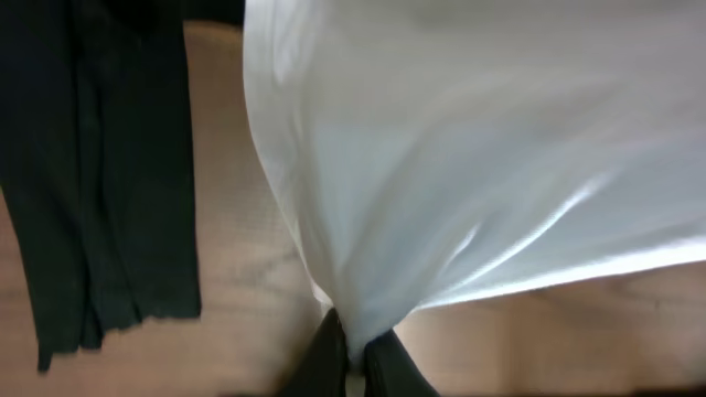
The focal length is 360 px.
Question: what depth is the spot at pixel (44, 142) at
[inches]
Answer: Looks like 11.5 in.

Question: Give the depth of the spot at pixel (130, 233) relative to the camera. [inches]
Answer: About 12.8 in.

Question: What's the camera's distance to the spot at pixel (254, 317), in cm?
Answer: The spot at pixel (254, 317) sits about 37.6 cm away.

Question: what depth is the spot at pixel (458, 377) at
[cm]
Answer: Looks like 42.0 cm.

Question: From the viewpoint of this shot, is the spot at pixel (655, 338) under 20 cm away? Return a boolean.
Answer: False

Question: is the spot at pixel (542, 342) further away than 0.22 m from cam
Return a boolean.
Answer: True

